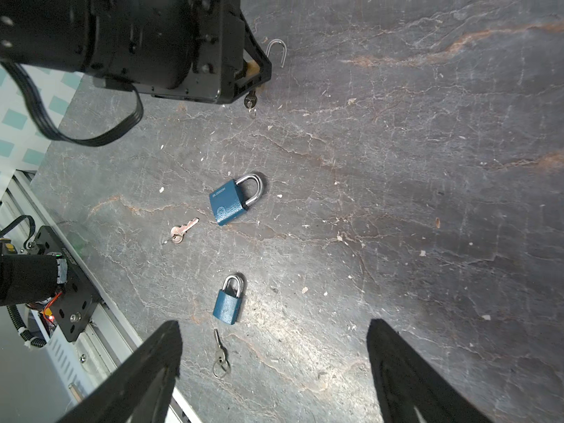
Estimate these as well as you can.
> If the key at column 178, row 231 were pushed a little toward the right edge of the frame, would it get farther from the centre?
No
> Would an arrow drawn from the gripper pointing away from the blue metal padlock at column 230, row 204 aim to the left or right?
Right
